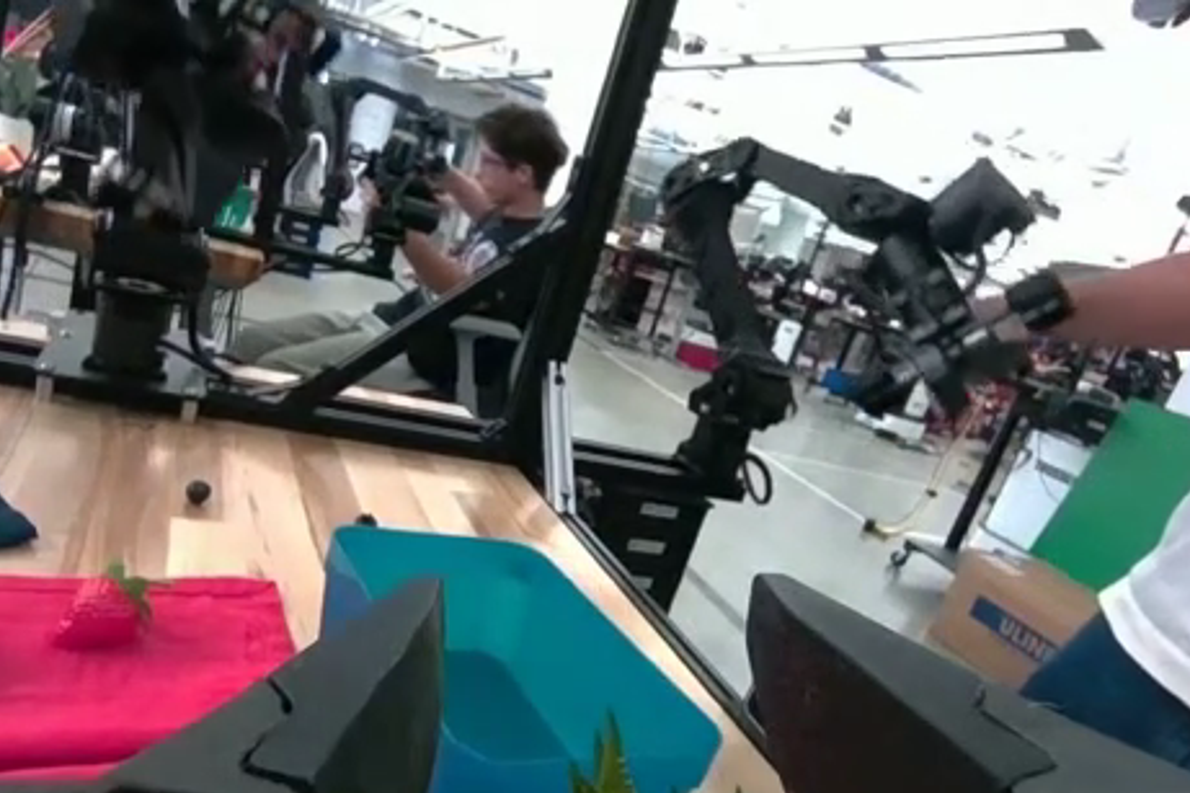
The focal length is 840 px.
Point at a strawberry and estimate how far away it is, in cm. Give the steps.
Pixel: (109, 610)
Edge pixels: (83, 649), (132, 576)
Apparent size = sqrt((132 - 83)**2 + (649 - 576)**2) = 88 px
Real size ~ 3.9 cm
Distance from the camera = focal length * real size / apparent size = 840 * 3.9 / 88 = 37.2 cm
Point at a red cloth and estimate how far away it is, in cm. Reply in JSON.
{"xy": [19, 709], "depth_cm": 33.3}
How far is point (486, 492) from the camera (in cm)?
75.5
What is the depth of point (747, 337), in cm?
89.5
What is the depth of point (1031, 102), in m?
3.733
